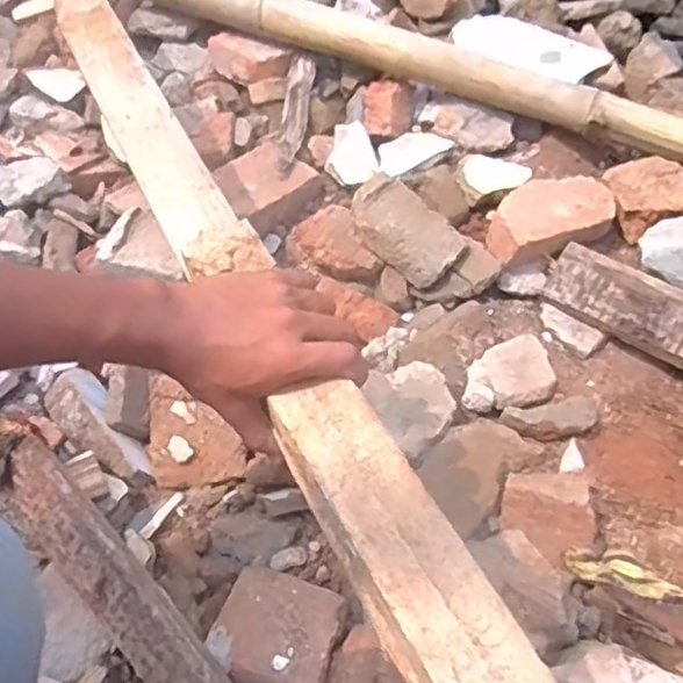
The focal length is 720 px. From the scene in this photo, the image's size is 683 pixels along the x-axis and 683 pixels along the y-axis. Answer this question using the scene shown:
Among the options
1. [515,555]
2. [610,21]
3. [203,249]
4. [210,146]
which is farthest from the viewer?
[610,21]

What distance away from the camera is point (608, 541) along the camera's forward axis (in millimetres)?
639

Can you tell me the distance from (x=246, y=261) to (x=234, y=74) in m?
0.43

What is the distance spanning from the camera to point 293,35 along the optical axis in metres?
0.83

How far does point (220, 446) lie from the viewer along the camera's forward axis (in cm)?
64.7

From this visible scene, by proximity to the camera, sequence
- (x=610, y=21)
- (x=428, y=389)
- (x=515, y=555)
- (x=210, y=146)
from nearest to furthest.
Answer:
(x=515, y=555), (x=428, y=389), (x=210, y=146), (x=610, y=21)

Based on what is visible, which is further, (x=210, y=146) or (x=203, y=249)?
(x=210, y=146)

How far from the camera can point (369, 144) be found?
32.95 inches

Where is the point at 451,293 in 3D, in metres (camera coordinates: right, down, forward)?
(0.111, -0.049, 0.733)

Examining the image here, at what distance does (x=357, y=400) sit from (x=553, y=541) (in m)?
0.28

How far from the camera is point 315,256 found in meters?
0.75

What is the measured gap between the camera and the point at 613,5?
0.93 metres

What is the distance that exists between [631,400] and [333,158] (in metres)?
0.41

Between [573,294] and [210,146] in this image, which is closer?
[573,294]

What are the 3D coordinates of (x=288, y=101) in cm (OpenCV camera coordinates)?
(-6.1, -27.9, 83.9)

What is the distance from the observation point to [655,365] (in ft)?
2.35

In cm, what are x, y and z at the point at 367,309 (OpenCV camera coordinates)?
(2.6, -3.2, 71.5)

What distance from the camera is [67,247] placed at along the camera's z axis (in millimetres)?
731

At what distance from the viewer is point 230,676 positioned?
1.766 ft

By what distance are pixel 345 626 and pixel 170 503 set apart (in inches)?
7.35

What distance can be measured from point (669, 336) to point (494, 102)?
331 millimetres

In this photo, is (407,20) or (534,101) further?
(407,20)

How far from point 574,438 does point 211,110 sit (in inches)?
21.25
